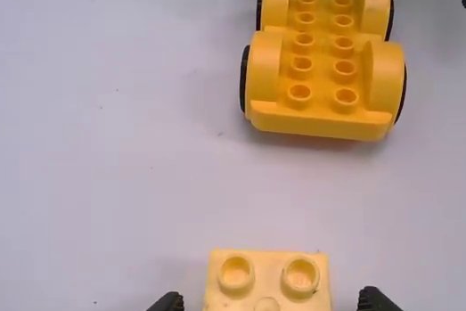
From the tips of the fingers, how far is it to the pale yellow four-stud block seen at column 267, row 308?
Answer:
13 millimeters
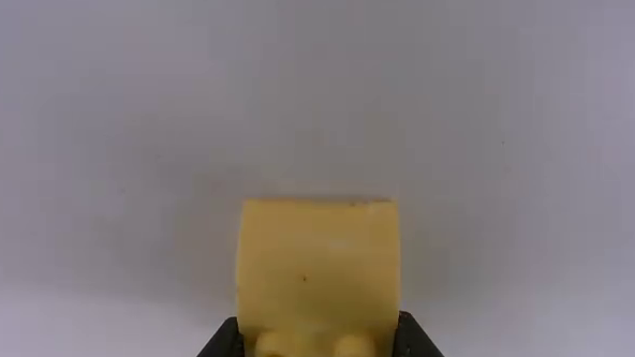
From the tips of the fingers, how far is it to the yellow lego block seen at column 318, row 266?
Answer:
21 millimeters
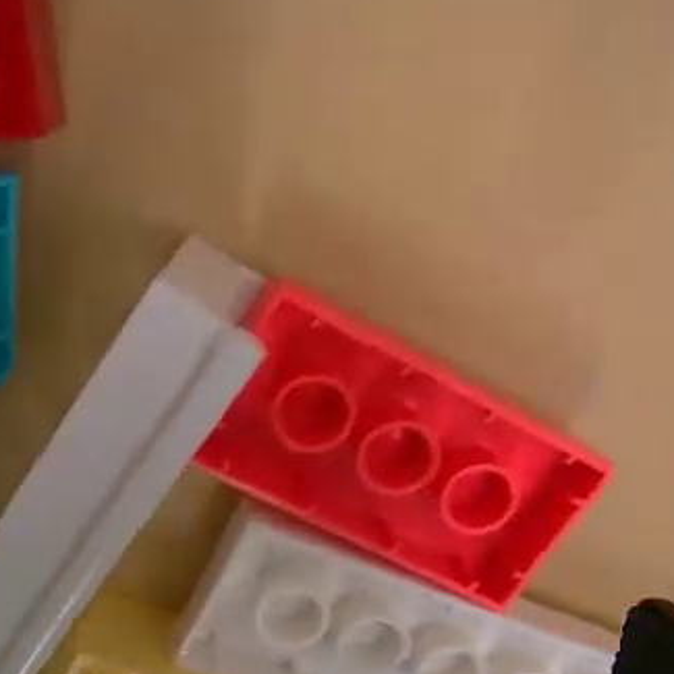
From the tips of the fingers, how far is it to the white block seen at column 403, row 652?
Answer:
57 millimeters
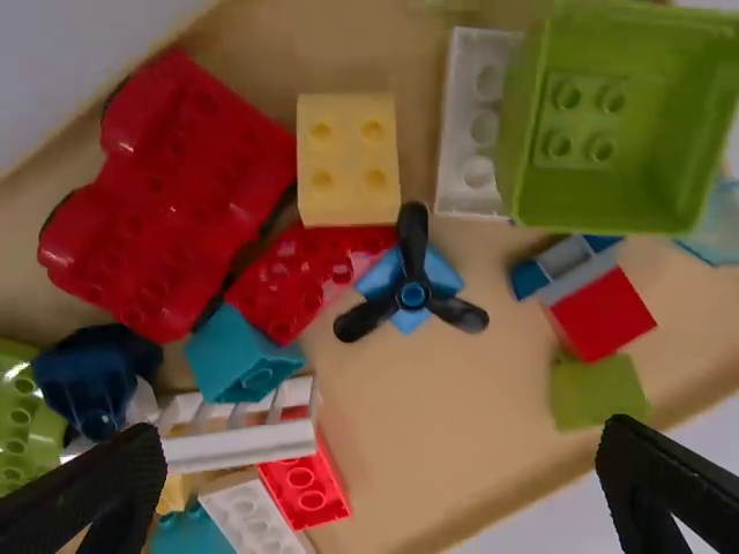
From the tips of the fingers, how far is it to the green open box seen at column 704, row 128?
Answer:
137 millimeters
